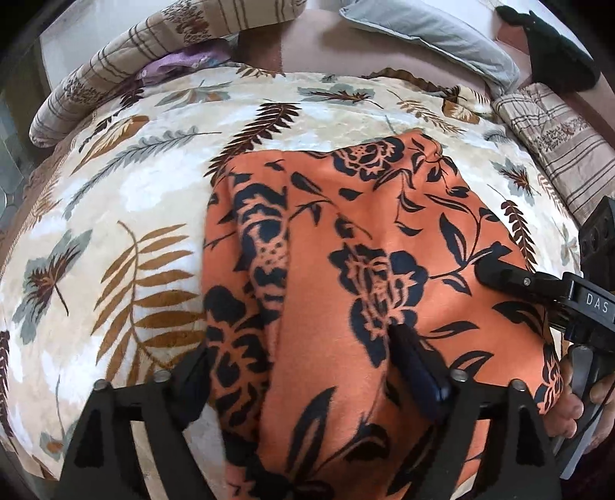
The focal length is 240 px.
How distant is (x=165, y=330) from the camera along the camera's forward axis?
5.27 inches

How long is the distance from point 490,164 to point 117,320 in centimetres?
54.4

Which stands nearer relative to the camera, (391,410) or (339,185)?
(391,410)

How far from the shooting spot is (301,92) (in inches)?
13.79

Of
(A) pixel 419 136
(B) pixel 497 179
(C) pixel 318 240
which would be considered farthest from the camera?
(B) pixel 497 179

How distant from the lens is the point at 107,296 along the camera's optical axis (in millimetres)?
139

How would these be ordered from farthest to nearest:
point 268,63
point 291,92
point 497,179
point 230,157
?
point 268,63 > point 291,92 > point 497,179 > point 230,157

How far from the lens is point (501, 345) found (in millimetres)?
88

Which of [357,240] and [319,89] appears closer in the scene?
[357,240]

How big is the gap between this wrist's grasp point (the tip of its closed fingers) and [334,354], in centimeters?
5.1

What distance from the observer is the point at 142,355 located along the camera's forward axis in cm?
12.1

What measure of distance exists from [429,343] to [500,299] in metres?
0.065

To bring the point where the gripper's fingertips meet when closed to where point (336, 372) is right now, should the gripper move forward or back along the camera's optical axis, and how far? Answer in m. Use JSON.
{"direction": "back", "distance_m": 0.053}

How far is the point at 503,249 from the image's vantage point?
5.01 inches

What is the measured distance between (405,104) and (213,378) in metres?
0.530

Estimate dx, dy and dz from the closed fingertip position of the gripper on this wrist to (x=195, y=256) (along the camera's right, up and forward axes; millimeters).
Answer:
(-84, 40, 36)

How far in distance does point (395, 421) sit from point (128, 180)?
32.1 cm

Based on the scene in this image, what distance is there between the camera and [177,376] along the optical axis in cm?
7.1

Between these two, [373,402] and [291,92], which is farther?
[291,92]

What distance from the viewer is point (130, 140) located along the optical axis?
0.824ft

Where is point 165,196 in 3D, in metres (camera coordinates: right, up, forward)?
(-0.141, 0.067, 0.198)

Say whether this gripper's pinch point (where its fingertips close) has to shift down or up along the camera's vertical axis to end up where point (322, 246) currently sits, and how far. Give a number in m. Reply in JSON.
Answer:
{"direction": "up", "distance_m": 0.043}

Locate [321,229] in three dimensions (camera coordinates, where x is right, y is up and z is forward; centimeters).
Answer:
(0.7, 1.7, 11.5)

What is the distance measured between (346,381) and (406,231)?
96 millimetres

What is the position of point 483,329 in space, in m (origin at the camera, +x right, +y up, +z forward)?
(0.095, -0.035, 0.097)

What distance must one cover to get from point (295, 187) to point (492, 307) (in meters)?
0.140

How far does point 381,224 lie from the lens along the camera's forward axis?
0.435 feet
